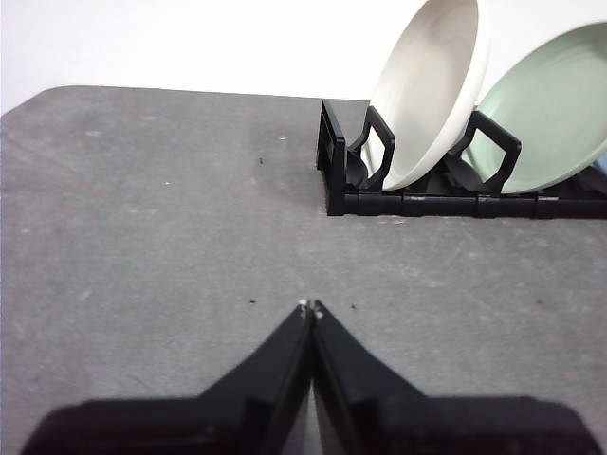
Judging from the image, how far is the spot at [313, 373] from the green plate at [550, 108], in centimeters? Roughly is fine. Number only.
46
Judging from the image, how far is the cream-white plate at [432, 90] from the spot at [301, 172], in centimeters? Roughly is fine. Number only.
16
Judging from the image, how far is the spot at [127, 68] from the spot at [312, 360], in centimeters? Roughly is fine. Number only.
70
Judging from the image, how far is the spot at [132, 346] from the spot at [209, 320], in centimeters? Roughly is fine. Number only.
5
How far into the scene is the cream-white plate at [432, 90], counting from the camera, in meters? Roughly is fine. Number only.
0.43
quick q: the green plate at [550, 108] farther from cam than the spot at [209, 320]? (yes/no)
Yes.
